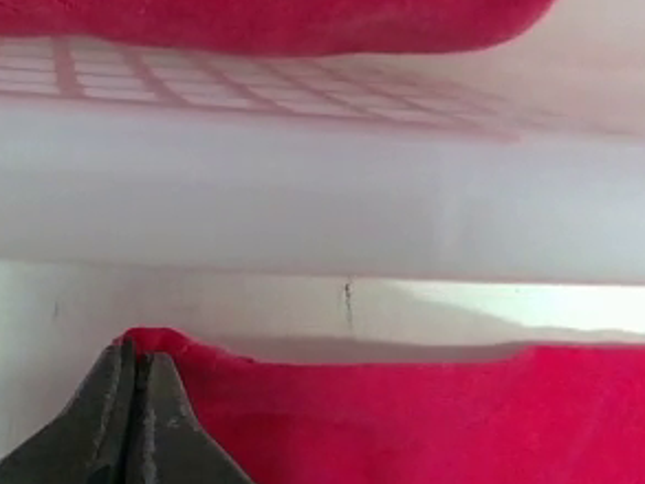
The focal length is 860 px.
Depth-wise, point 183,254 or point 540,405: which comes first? point 183,254
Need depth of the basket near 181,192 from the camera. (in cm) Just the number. 7
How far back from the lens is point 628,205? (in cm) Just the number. 9
